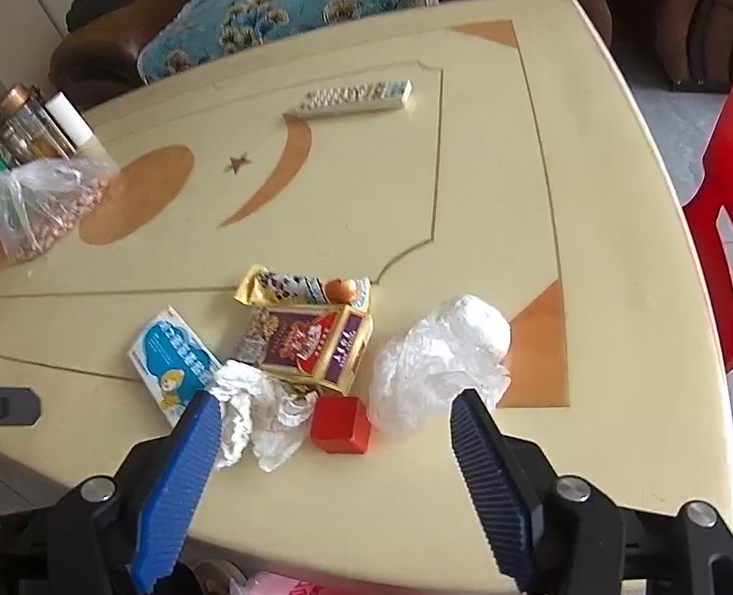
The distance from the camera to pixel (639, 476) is 23.0 cm.
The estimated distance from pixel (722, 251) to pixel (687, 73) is 85.9 cm.
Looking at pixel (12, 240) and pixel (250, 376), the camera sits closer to pixel (250, 376).
